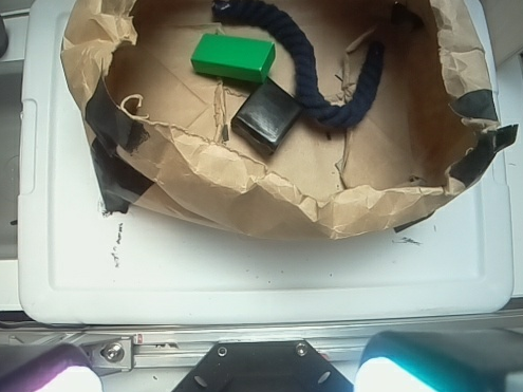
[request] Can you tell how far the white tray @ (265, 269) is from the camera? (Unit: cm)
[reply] Approximately 28.4cm.
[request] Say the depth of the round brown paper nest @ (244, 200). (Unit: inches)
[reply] Approximately 7.0in.
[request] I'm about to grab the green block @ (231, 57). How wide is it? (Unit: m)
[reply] Approximately 0.033m.
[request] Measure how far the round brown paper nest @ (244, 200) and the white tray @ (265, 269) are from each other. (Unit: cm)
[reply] Approximately 11.7cm.
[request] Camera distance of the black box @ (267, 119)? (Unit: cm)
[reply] Approximately 27.0cm.
